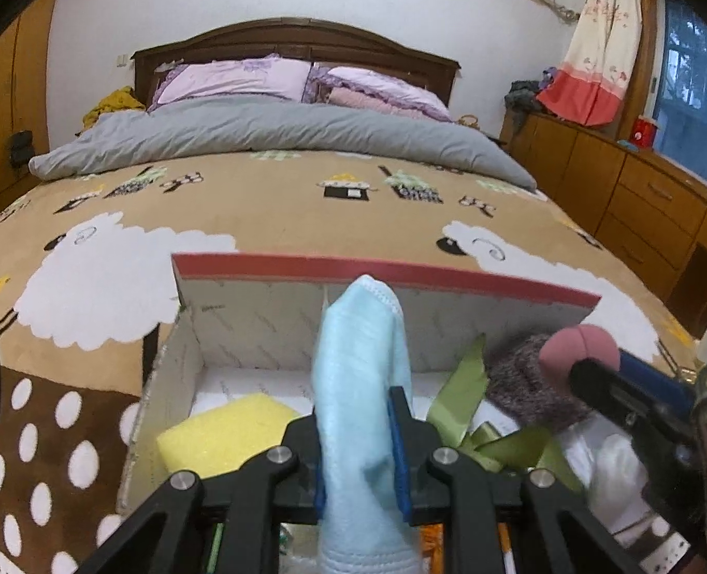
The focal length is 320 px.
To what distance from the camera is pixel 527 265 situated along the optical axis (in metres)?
0.39

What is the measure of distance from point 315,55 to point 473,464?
6.984 feet

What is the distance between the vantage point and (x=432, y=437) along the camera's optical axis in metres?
0.08

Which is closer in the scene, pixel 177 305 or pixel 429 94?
pixel 177 305

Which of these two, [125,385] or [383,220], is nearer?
[125,385]

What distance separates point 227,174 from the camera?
1.865 ft

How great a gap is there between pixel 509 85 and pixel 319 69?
4.734 feet

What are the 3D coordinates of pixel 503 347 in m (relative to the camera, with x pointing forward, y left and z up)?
(0.208, -0.108, -0.042)

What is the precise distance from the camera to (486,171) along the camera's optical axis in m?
0.87

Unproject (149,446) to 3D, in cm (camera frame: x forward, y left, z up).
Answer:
(11.1, 9.5, -7.1)

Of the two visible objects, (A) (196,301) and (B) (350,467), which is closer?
(B) (350,467)

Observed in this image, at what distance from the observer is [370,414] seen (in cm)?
9.3

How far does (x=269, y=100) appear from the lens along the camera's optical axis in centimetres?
109.8

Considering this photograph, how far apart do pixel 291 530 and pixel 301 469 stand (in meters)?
0.06

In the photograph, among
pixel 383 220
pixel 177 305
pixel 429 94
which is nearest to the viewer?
pixel 177 305

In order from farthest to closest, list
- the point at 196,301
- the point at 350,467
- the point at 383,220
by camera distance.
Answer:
the point at 383,220, the point at 196,301, the point at 350,467

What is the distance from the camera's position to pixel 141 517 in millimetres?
45

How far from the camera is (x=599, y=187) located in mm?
1195

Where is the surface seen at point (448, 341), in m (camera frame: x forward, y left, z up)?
(0.202, -0.063, -0.036)

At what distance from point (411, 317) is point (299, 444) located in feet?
0.38

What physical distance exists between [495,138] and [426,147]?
1.62m

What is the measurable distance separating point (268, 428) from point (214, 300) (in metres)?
0.08

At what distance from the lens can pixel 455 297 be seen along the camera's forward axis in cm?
17.7
